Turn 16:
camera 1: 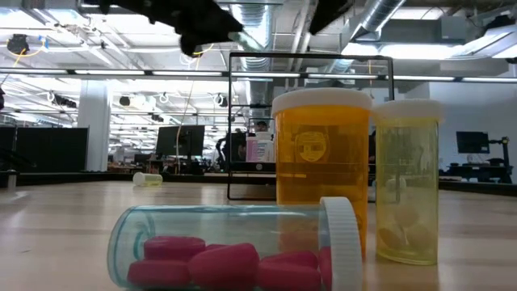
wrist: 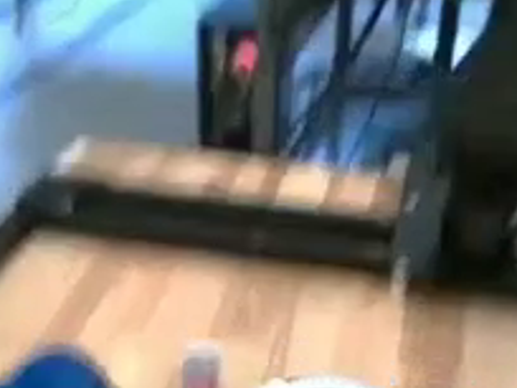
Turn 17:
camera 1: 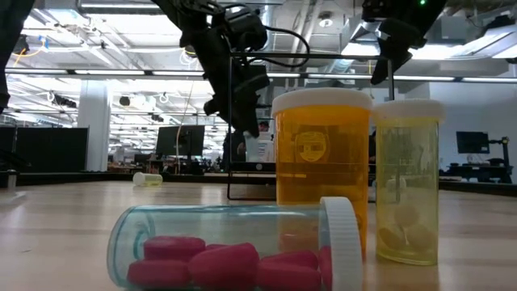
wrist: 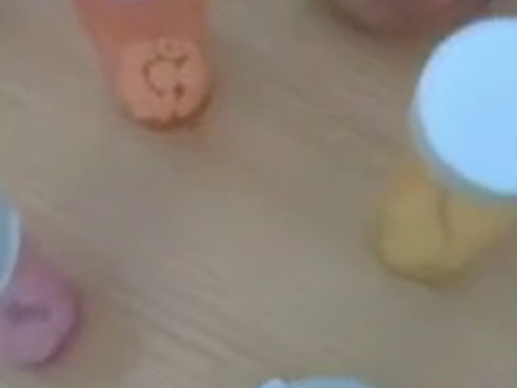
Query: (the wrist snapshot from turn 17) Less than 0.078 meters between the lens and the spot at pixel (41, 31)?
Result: no
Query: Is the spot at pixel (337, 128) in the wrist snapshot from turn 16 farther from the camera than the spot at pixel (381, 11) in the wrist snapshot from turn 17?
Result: yes
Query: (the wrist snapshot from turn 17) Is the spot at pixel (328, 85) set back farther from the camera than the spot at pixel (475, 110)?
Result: yes
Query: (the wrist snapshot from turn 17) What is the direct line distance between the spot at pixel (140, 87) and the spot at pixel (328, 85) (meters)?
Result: 0.04 meters
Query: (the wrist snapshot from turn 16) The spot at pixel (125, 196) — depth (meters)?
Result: 0.72 meters
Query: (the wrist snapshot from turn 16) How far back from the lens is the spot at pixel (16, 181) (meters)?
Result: 2.73 meters
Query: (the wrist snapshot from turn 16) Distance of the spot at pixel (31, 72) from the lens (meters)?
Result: 3.76 meters
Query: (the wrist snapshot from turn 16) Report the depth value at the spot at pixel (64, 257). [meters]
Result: 0.66 meters
